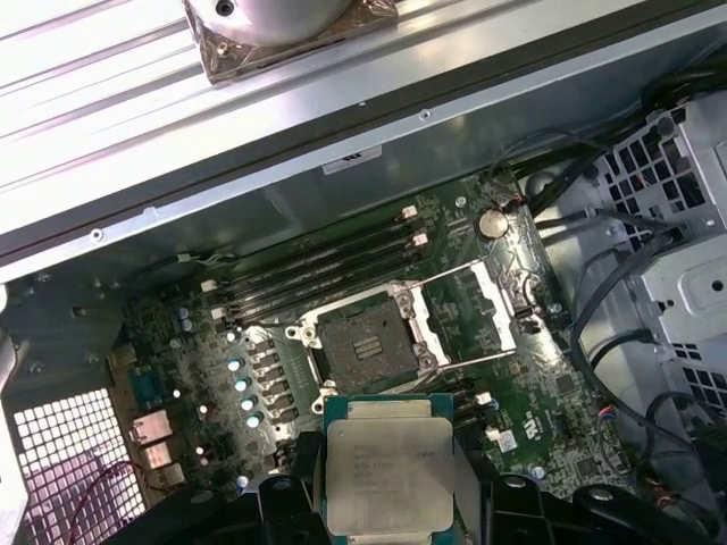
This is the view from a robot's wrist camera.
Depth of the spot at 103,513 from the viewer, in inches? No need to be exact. Maybe 10 in.
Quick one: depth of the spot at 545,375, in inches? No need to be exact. That's 12 in.
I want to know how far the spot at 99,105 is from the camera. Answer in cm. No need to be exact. Around 35 cm.
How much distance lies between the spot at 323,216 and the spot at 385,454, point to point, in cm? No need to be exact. Approximately 18 cm.
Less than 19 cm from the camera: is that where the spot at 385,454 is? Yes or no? yes
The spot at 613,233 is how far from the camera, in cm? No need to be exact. About 33 cm.
